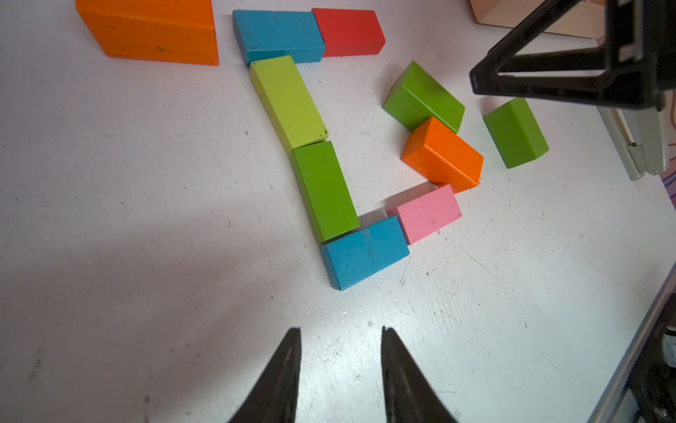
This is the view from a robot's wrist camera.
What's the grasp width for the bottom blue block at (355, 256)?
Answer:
2.9 centimeters
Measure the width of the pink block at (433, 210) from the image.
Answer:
2.8 centimeters
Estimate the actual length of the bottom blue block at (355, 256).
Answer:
6.0 centimeters
